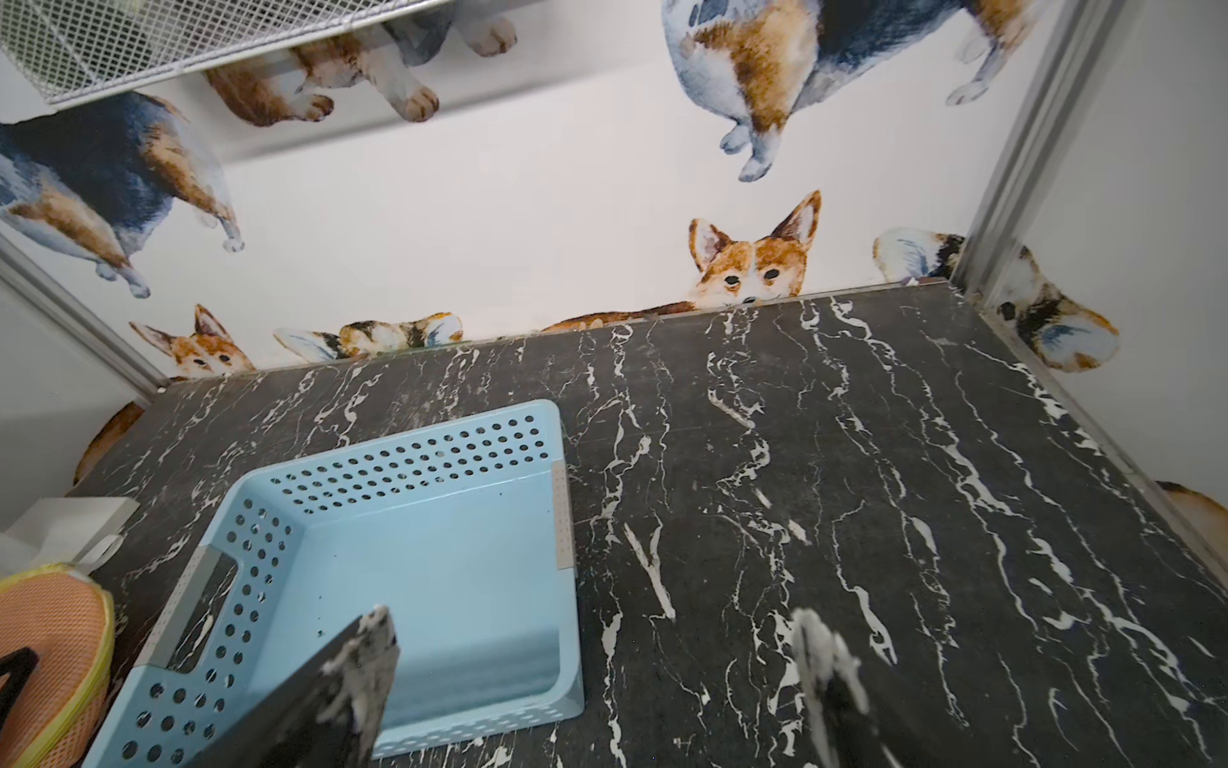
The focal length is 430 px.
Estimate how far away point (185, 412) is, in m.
0.63
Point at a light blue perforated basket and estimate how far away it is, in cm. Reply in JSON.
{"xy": [426, 458], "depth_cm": 40.0}
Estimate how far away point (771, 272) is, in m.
0.55
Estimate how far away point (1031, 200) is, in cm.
41.9
